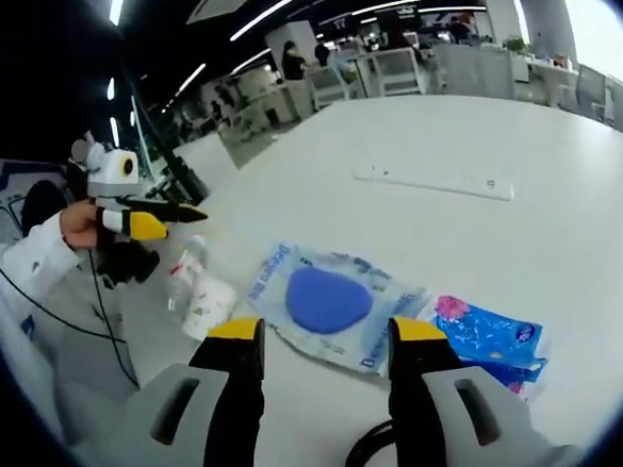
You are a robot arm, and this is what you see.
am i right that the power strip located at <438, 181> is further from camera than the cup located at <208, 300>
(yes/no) Yes
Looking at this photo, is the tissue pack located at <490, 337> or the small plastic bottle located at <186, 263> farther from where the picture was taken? The small plastic bottle
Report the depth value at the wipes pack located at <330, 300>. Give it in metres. Approx. 0.244 m
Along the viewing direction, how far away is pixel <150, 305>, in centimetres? Approx. 37.9 cm
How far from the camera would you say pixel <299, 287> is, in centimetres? Approx. 27.4 cm
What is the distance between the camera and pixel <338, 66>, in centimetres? Approx. 216.0 cm
